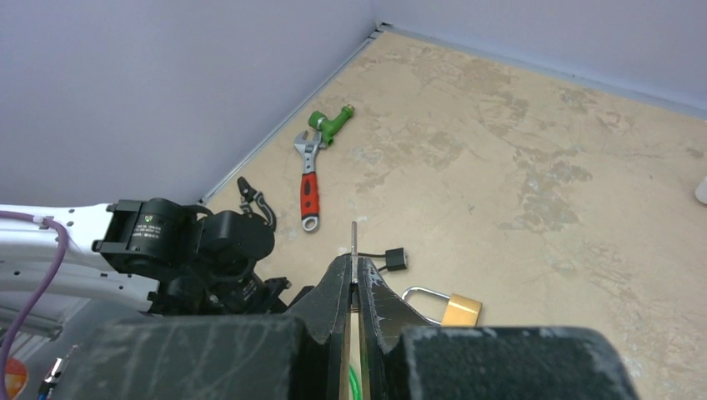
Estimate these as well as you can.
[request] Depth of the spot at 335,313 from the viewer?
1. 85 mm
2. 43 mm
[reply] 1
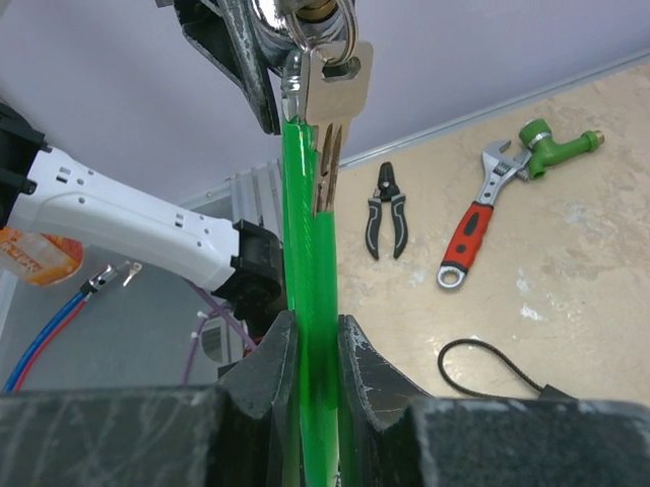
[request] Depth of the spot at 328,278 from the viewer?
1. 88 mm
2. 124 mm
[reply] 2
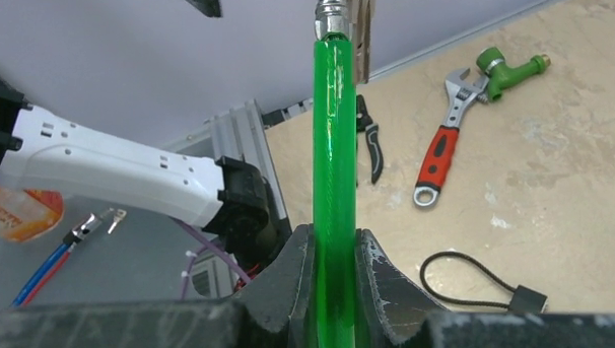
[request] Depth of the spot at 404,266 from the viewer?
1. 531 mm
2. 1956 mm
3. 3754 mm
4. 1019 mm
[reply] 1
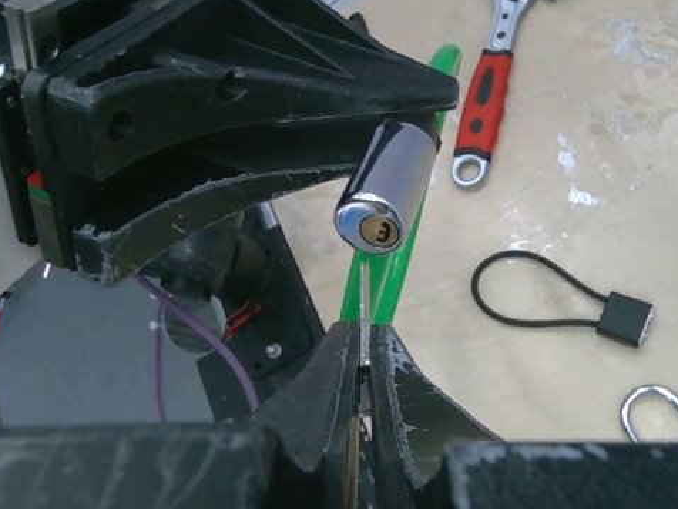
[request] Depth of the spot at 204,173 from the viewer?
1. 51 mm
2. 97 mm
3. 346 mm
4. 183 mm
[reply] 4
